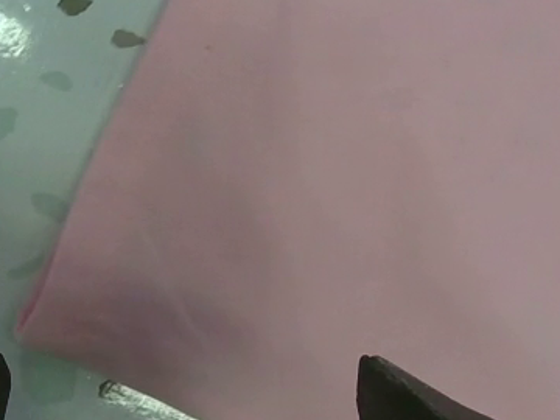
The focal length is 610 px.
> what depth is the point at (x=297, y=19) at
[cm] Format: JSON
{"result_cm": 19.2}
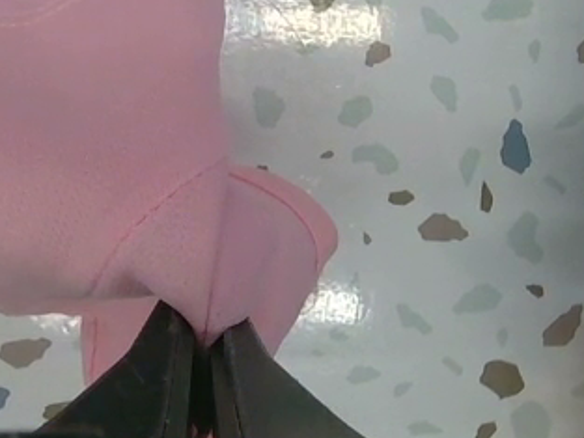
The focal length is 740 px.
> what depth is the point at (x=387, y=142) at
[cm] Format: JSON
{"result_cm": 29.9}
